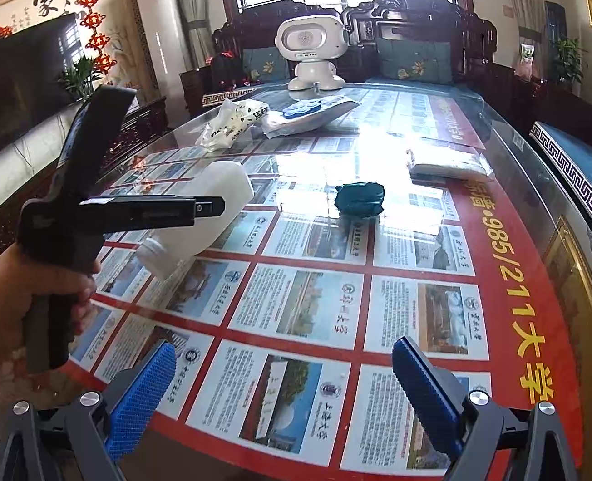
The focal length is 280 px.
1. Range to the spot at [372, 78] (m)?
Estimated at 1.506 m.
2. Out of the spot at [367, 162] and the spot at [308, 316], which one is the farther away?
The spot at [367, 162] sits farther back.
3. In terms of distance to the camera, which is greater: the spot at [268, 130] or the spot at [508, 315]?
Farther: the spot at [268, 130]
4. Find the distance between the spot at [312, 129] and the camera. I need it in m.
Maybe 0.515 m.
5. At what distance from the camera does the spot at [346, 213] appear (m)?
Somewhere near 0.297 m.
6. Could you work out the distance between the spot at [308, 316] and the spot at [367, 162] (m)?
Looks like 0.272 m.
